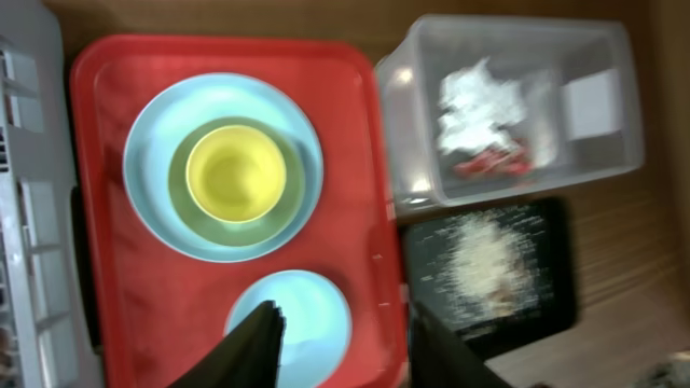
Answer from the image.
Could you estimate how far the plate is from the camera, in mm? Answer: around 325 millimeters
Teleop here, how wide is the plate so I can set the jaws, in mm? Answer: around 185 millimeters
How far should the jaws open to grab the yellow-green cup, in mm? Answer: around 81 millimeters
